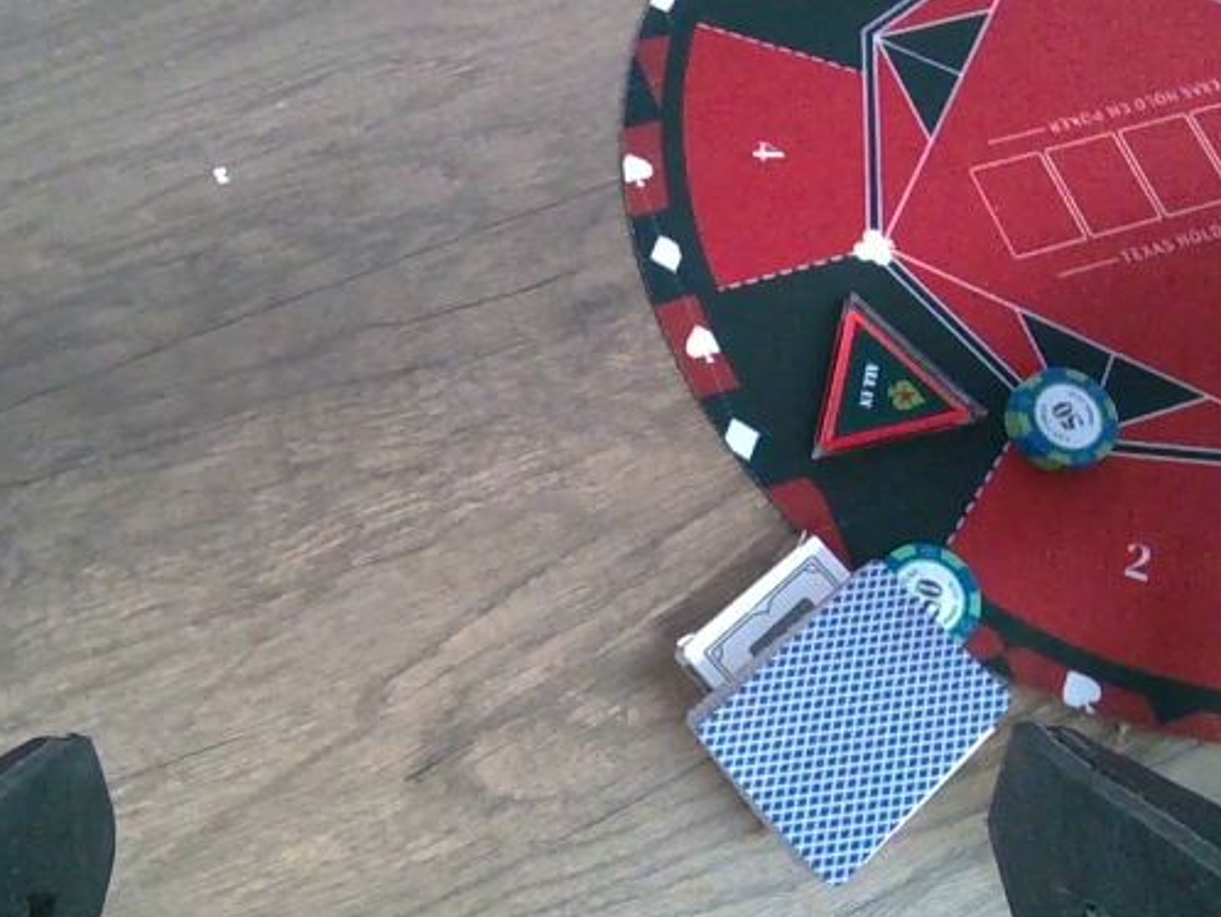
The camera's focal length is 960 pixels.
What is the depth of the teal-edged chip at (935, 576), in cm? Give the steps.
Actual size ≈ 3.7 cm
Edges: (906, 545), (978, 622)
Size in the image = √((978 − 906)² + (622 − 545)²) = 105 px
Distance from the camera = focal length × actual size ÷ size in the image = 960 × 3.7 ÷ 105 = 33.8 cm
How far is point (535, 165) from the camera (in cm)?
41.1
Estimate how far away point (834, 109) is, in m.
0.423
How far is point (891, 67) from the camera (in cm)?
43.1
